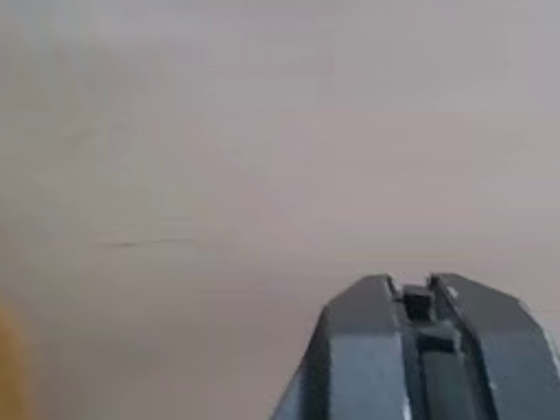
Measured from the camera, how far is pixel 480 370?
2.86 inches

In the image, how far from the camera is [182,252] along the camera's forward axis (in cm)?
15.5

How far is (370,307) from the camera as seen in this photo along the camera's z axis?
8.2 centimetres

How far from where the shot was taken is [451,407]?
2.74 inches

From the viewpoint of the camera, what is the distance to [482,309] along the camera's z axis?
8.1 centimetres
